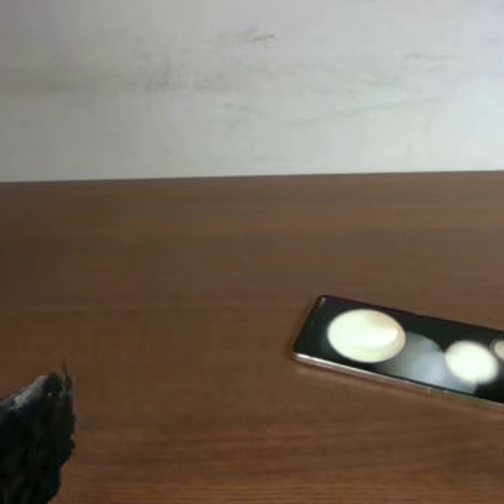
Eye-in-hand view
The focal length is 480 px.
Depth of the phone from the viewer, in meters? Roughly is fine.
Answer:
0.34 m.
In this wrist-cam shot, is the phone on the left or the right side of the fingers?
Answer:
Right.
